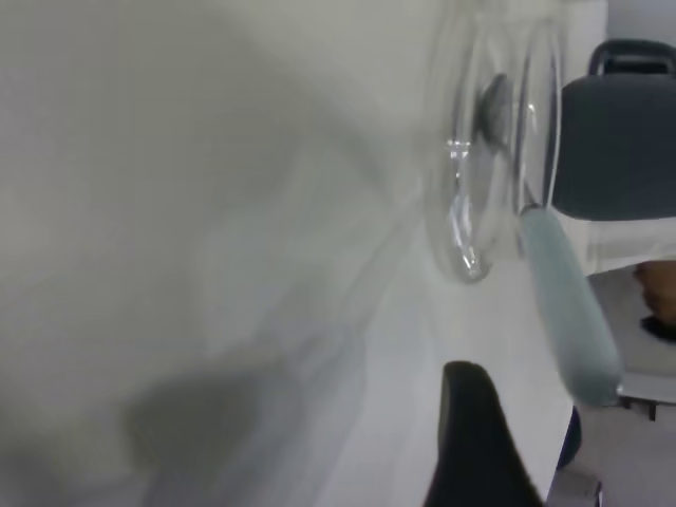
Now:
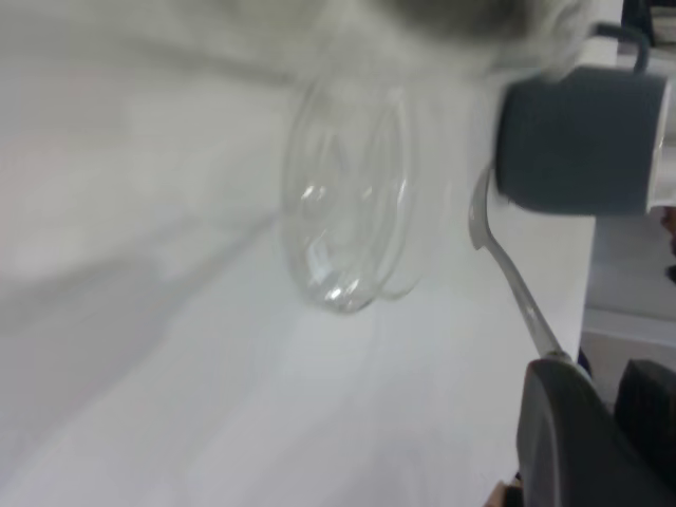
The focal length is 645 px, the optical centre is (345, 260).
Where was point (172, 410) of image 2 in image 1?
[351, 325]
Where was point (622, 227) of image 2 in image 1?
[595, 281]
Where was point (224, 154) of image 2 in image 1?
[403, 50]
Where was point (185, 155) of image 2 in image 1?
[380, 35]
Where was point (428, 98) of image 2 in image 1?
[515, 71]
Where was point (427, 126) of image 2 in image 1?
[513, 100]
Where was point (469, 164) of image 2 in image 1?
[533, 155]
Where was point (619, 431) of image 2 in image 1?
on the gripper
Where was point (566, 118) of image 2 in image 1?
[624, 113]
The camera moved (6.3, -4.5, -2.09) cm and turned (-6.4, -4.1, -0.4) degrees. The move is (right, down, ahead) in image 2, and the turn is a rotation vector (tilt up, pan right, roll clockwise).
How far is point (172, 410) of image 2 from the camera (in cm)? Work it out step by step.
Same point in image 1: (351, 325)
Lens distortion: small
With the camera's turn undone = (351, 325) rotated by (6.4, 4.1, 0.4) degrees = (397, 253)
Disparity in x = 397 − 172 = 225 px
Pixels from centre = 397 − 345 = 52 px
Depth = (focal length × move right − pixels from centre × move ahead) / disparity = (645 × 6.3 − 52 × (-2.09)) / 225 = (4063.5 − (-108.68)) / 225 = 4172.18 / 225 = 18.5 cm
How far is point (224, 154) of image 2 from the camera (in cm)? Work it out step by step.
Same point in image 1: (403, 50)
Lens distortion: small
With the camera's turn undone = (403, 50) rotated by (6.4, 4.1, 0.4) degrees = (455, -35)
Disparity in x = 455 − 224 = 231 px
Pixels from centre = 455 − 345 = 110 px
Depth = (focal length × move right − pixels from centre × move ahead) / disparity = (645 × 6.3 − 110 × (-2.09)) / 231 = (4063.5 − (-229.9)) / 231 = 4293.4 / 231 = 18.6 cm
